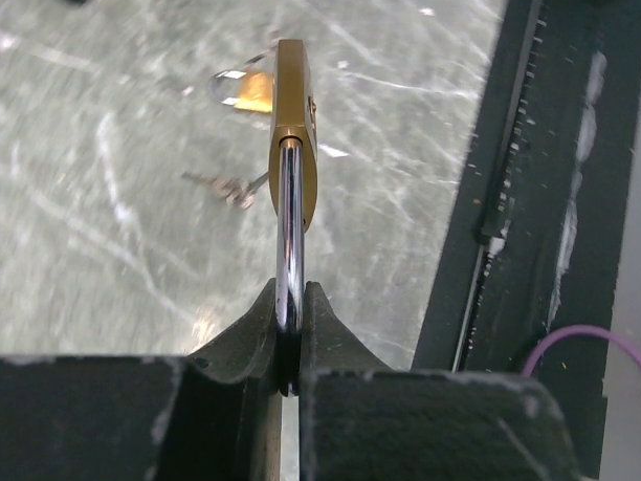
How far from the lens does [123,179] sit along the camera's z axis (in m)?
0.34

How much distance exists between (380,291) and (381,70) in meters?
0.21

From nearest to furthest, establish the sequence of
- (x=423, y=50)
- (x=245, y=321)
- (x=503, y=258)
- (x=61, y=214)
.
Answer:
(x=245, y=321) → (x=61, y=214) → (x=503, y=258) → (x=423, y=50)

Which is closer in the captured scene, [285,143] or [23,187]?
[285,143]

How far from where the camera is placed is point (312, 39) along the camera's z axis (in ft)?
1.25

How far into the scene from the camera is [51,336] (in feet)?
1.01

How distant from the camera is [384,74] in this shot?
38.3 cm

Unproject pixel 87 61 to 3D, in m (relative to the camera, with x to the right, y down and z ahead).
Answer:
(-0.204, -0.157, 0.354)

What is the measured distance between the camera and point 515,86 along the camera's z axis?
1.314ft

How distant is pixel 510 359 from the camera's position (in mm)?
340

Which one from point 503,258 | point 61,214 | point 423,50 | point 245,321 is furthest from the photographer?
point 423,50

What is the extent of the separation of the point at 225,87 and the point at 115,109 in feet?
0.31

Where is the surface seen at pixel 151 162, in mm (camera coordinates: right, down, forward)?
(-142, -65, 342)

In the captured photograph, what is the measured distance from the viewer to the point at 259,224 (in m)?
0.34

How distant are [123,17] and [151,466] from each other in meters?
0.43

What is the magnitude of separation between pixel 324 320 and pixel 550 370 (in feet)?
1.03

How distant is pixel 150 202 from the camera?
1.102ft

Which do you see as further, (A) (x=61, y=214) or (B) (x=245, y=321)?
(A) (x=61, y=214)

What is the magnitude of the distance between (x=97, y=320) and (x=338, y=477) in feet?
1.10

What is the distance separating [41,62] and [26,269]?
0.18 metres

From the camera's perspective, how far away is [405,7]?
15.76 inches

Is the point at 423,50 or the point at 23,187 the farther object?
the point at 423,50

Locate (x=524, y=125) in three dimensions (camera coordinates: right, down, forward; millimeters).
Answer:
(193, -109, 387)
